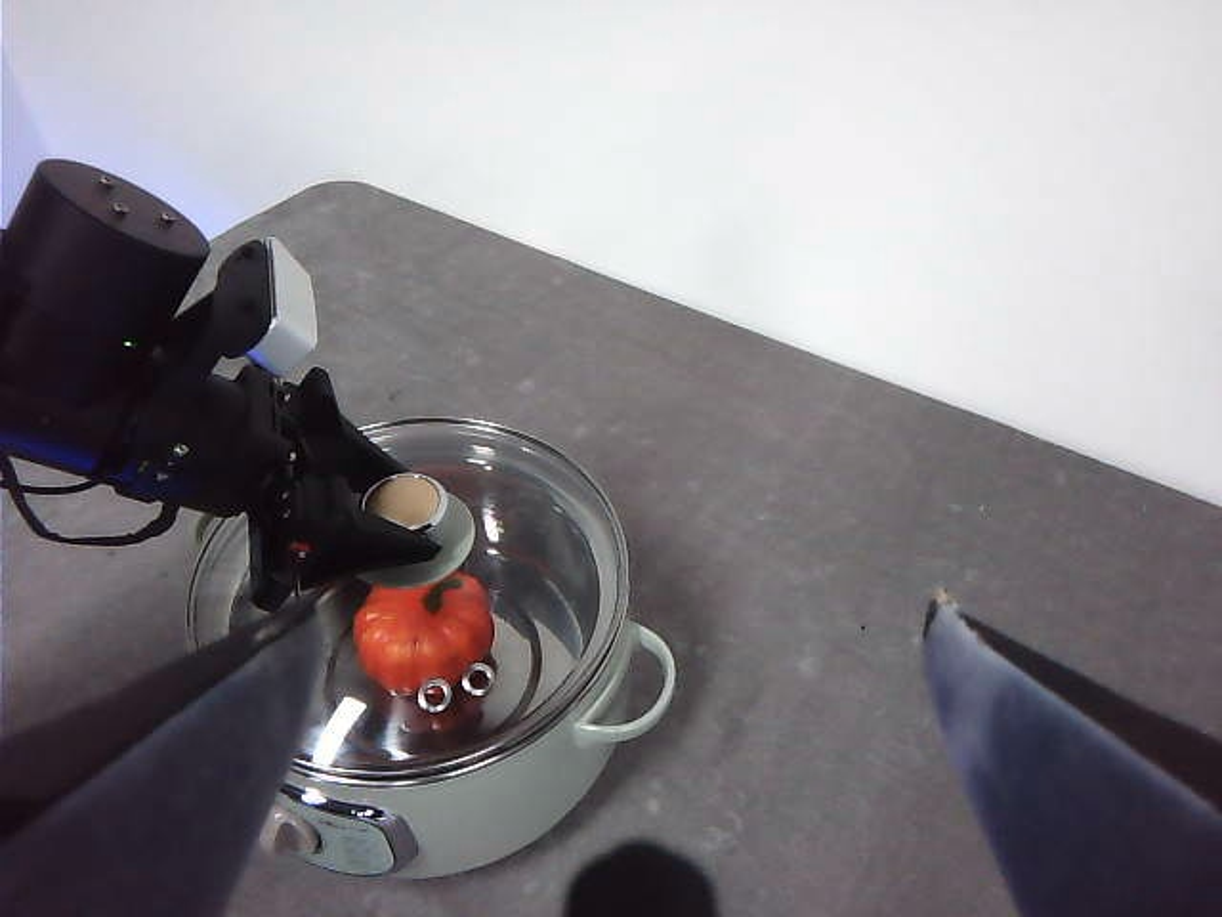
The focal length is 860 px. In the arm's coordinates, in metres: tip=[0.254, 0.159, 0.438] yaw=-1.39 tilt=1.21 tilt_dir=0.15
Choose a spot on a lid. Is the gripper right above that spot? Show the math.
Lid: at (545, 505)
Where the gripper would land: below the picture
Offset right in the picture ≈ -0.025 m
Offset up in the picture ≈ 0.303 m
Picture right, in the arm's axes = (cos(yaw), sin(yaw)) = (cos(-1.39), sin(-1.39)) = (0.180, -0.984)
Picture up, in the arm's axes = (-sin(yaw), cos(yaw)) = (0.984, 0.180)
Move = offset right × picture right + offset up × picture up = -0.025 × (0.180, -0.984) + 0.303 × (0.984, 0.180) = (0.294, 0.079) m
New position = tip + move = (0.254, 0.159) + (0.294, 0.079) = (0.548, 0.238) m
Length of the move = √(0.294² + 0.079²) = 0.304 m
Lined up (within 0.02 m)? 0.304 ≥ 0.02, so no
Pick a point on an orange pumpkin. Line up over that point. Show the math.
Orange pumpkin: at (422, 640)
Where the gripper would land: below the picture
Offset right in the picture ≈ -0.085 m
Offset up in the picture ≈ 0.212 m
Picture right, in the arm's axes = (cos(yaw), sin(yaw)) = (cos(-1.39), sin(-1.39)) = (0.180, -0.984)
Picture up, in the arm's axes = (-sin(yaw), cos(yaw)) = (0.984, 0.180)
Move = offset right × picture right + offset up × picture up = -0.085 × (0.180, -0.984) + 0.212 × (0.984, 0.180) = (0.193, 0.122) m
New position = tip + move = (0.254, 0.159) + (0.193, 0.122) = (0.447, 0.281) m
Length of the move = √(0.193² + 0.122²) = 0.228 m
Already lined up (within 0.02 m)? 0.228 ≥ 0.02, so no
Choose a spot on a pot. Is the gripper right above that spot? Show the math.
Pot: at (518, 805)
Where the gripper would land: below the picture
Offset right in the picture ≈ -0.023 m
Offset up in the picture ≈ 0.131 m
Picture right, in the arm's axes = (cos(yaw), sin(yaw)) = (cos(-1.39), sin(-1.39)) = (0.180, -0.984)
Picture up, in the arm's axes = (-sin(yaw), cos(yaw)) = (0.984, 0.180)
Move = offset right × picture right + offset up × picture up = -0.023 × (0.180, -0.984) + 0.131 × (0.984, 0.180) = (0.125, 0.046) m
New position = tip + move = (0.254, 0.159) + (0.125, 0.046) = (0.379, 0.205) m
Length of the move = √(0.125² + 0.046²) = 0.133 m
Lined up (within 0.02 m)? 0.133 ≥ 0.02, so no
